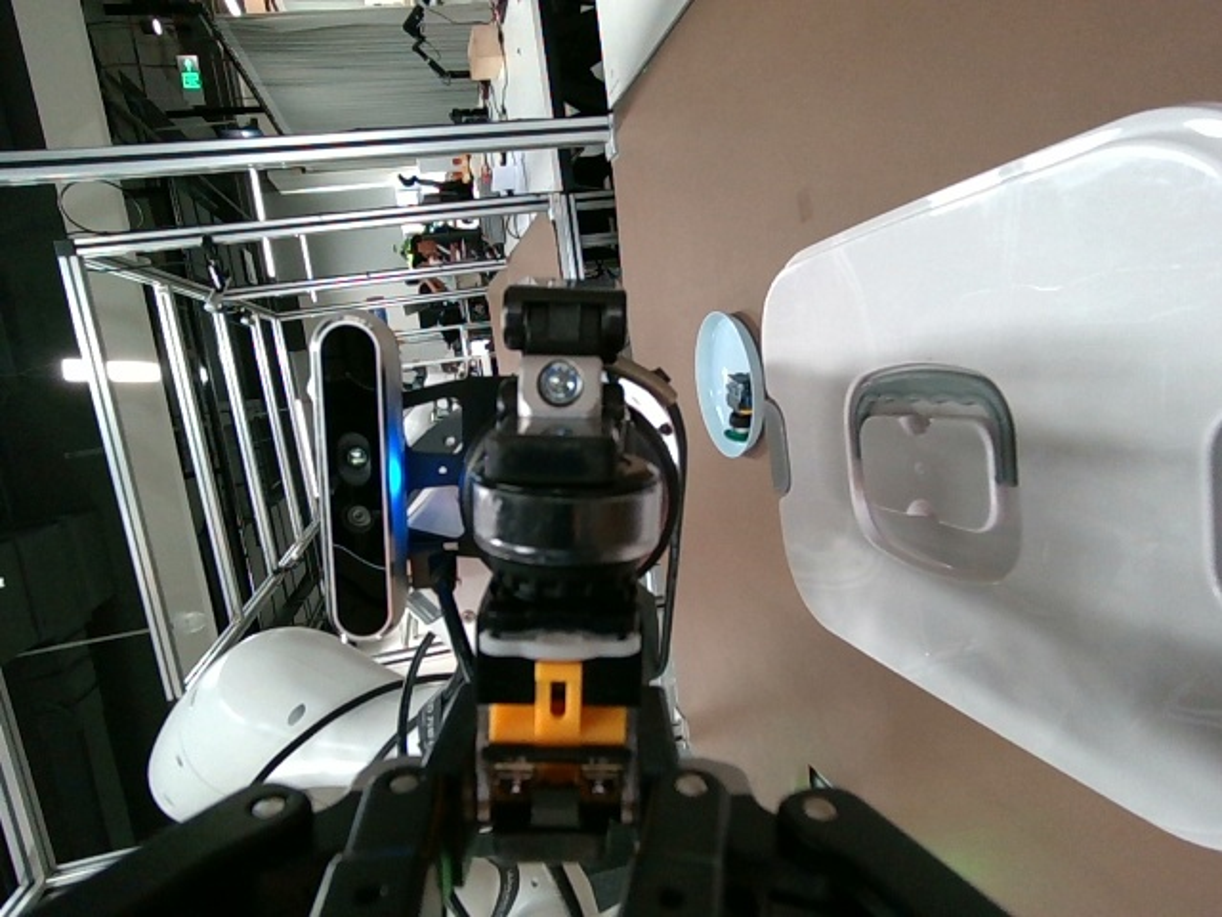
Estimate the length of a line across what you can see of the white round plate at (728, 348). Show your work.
Physical size ≈ 17.5 cm
Edge pixels: (723, 315), (737, 455)
Size in the image = √((737 - 723)² + (455 - 315)²) = 141 px
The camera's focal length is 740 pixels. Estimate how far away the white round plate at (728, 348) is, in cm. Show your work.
Depth = focal length × physical size / size in the image = 740 × 17.5 / 141 = 91.8 cm
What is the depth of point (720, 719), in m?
1.218
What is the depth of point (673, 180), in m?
1.034
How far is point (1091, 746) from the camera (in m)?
0.267
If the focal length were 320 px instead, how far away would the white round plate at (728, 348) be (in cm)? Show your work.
Depth = focal length × physical size / size in the image = 320 × 17.5 / 141 = 39.7 cm
